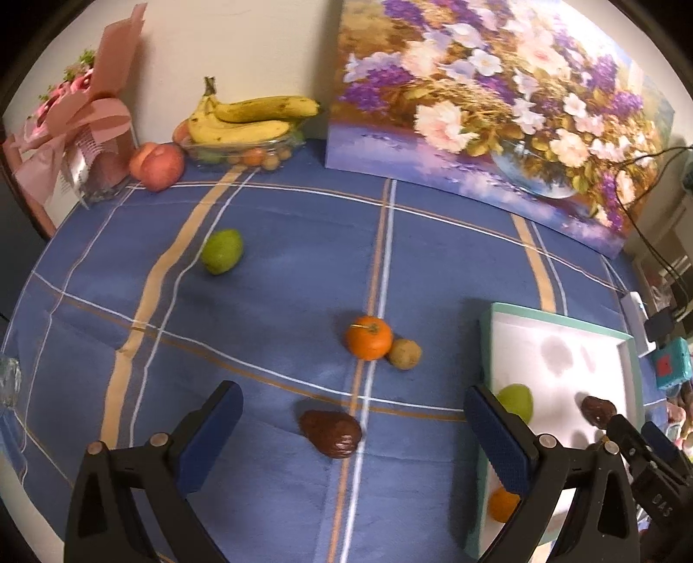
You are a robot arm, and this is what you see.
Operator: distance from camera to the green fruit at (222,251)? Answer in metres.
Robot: The camera is 0.227 m from the green fruit at (222,251).
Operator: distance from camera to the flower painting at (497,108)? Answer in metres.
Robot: The camera is 0.234 m from the flower painting at (497,108).
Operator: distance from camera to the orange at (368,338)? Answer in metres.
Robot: The camera is 0.198 m from the orange at (368,338).
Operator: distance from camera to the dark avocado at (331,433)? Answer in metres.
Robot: The camera is 0.163 m from the dark avocado at (331,433).
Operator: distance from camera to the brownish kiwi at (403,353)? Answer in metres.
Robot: The camera is 0.201 m from the brownish kiwi at (403,353).
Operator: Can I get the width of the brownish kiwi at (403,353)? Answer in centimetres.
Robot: Maybe 2.6 cm.
